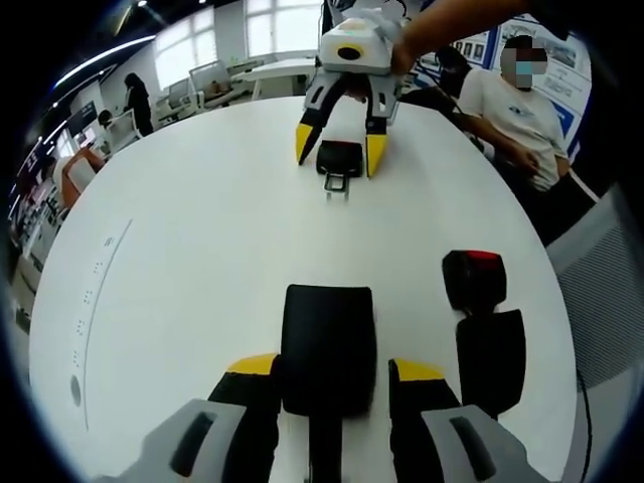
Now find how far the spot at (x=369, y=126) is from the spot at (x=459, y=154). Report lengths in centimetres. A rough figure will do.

Estimated: 21 centimetres.

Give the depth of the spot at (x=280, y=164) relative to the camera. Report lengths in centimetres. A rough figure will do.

Looks like 24 centimetres.

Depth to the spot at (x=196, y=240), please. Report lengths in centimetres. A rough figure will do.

I'd estimate 17 centimetres.

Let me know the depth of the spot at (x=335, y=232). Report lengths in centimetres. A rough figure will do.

Around 18 centimetres.

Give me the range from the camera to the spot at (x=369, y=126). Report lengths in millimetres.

200 millimetres or so.

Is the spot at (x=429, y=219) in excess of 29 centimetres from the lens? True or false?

False

